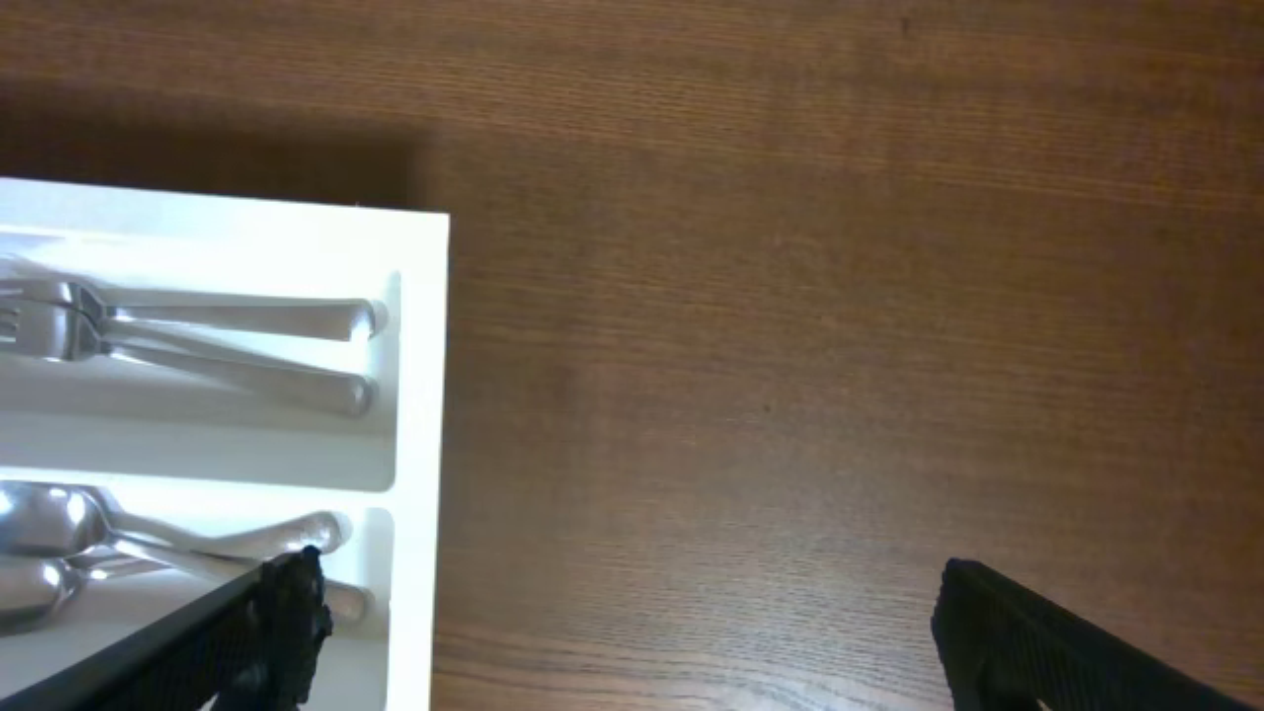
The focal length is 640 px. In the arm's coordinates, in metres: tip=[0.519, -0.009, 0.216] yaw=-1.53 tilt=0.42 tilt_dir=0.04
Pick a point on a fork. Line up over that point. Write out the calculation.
Fork: pixel (46, 332)
Going straight down, the gripper lands at: (627, 422)
Error right in the picture ≈ -0.274 m
Error up in the picture ≈ 0.043 m
Picture right, in the arm's axes = (cos(yaw), sin(yaw)) = (cos(-1.53), sin(-1.53)) = (0.041, -0.999)
Picture up, in the arm's axes = (-sin(yaw), cos(yaw)) = (0.999, 0.041)
Move = error right * picture right + error up * picture up = -0.274 * (0.041, -0.999) + 0.043 * (0.999, 0.041) = (0.032, 0.275) m
Goal = tip + move = (0.519, -0.009) + (0.032, 0.275) = (0.551, 0.266) m
Length of the move = sqrt(0.032^2 + 0.275^2) = 0.277 m
Lined up before moving (within 0.02 m)? 0.277 >= 0.02, so no
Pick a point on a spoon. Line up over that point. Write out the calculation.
Spoon: pixel (54, 524)
Going straight down, the gripper lands at: (627, 422)
Error right in the picture ≈ -0.274 m
Error up in the picture ≈ -0.049 m
Picture right, in the arm's axes = (cos(yaw), sin(yaw)) = (cos(-1.53), sin(-1.53)) = (0.041, -0.999)
Picture up, in the arm's axes = (-sin(yaw), cos(yaw)) = (0.999, 0.041)
Move = error right * picture right + error up * picture up = -0.274 * (0.041, -0.999) + (-0.049) * (0.999, 0.041) = (-0.060, 0.272) m
Goal = tip + move = (0.519, -0.009) + (-0.060, 0.272) = (0.459, 0.263) m
Length of the move = sqrt((-0.060)^2 + 0.272^2) = 0.279 m
Lined up before moving (within 0.02 m)? 0.279 >= 0.02, so no
